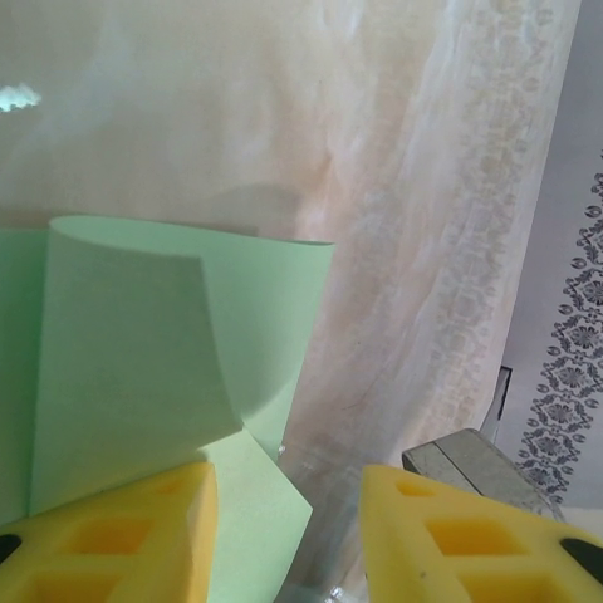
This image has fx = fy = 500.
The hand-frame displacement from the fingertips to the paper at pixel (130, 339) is 25 millimetres left, 34 millimetres up and 3 millimetres back.
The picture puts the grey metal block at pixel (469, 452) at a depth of 125 millimetres.
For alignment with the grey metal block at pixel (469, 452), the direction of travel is right.
